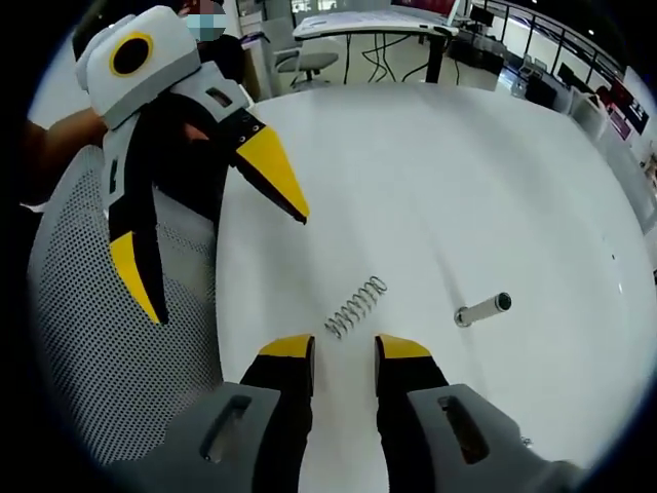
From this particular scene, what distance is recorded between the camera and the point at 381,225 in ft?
0.622

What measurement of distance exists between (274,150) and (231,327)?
0.463 feet

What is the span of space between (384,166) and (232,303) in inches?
8.02

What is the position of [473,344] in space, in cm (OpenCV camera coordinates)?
(10.7, 7.9, 13.3)

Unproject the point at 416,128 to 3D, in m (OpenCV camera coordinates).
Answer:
(0.111, -0.161, 0.260)

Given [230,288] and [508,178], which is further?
[508,178]

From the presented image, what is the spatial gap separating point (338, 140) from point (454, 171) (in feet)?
0.482

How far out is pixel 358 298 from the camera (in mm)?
161

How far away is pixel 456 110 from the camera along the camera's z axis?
29.3cm

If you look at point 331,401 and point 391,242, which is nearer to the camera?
point 331,401

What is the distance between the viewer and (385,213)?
7.70 inches

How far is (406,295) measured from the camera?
6.25 inches

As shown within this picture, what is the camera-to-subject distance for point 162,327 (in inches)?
5.32

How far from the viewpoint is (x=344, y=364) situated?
0.139 meters

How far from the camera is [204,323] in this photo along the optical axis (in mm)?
167

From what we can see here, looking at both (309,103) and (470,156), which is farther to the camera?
(309,103)

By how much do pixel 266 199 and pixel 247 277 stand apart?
8.5 cm
